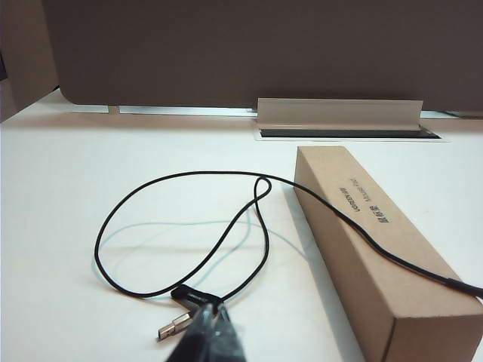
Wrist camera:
**how much do we shift the wrist sideways to center the fingers on the cardboard box located at 385,283
[cm] Roughly is fine.**
right: 10

**How much approach distance remains between the fingertips and the cardboard box located at 385,283 in cm? Roughly is fine. Number only.**
11

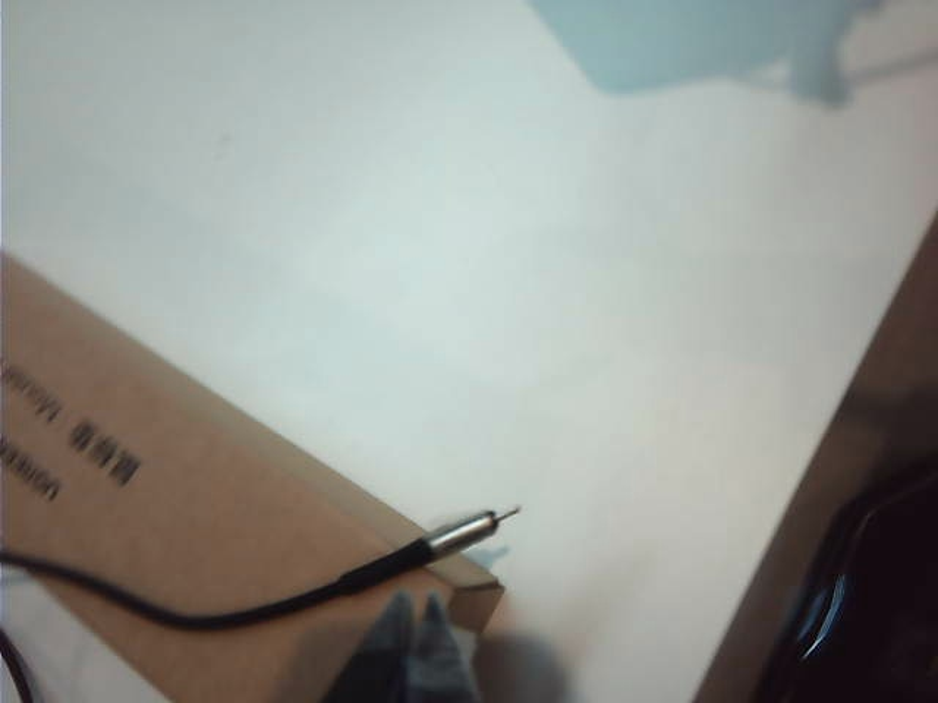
**How much approach distance remains between the fingertips and the plug located at 472,525 in cm? Roughly is fine. Number only.**
6

